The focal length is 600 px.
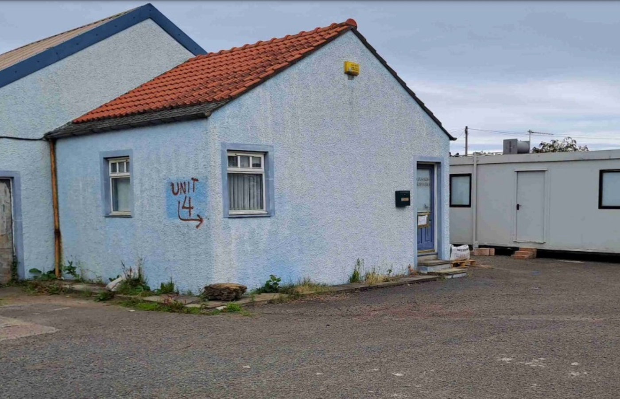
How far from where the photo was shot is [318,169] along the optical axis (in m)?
11.2

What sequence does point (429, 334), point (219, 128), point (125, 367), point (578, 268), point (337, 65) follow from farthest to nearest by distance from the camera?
1. point (578, 268)
2. point (337, 65)
3. point (219, 128)
4. point (429, 334)
5. point (125, 367)

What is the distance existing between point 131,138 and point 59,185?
101 inches

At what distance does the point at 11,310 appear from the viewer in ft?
30.5

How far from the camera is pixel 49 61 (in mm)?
12039

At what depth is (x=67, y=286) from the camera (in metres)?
11.2

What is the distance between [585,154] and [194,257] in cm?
1162

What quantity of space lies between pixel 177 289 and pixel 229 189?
6.22 ft

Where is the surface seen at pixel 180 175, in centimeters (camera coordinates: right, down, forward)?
(-217, -40, 998)

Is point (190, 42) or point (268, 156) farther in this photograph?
point (190, 42)

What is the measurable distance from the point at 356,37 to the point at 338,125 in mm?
1885

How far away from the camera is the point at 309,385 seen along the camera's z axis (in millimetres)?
5488

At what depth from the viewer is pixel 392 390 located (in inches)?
210

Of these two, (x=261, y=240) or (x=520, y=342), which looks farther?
(x=261, y=240)

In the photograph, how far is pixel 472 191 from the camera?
18.4 metres

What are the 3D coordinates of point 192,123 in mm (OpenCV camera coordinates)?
(-1906, -1228, 9711)

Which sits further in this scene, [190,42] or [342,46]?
[190,42]

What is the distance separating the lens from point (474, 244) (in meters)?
18.5

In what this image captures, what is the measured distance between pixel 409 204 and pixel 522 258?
588 centimetres

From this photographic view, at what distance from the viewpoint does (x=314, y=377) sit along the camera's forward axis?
18.8ft

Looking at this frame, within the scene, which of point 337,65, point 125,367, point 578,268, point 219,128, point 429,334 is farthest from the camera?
point 578,268

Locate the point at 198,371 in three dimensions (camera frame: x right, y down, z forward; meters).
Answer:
(-1.11, 1.70, 5.92)

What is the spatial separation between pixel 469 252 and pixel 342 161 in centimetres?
696
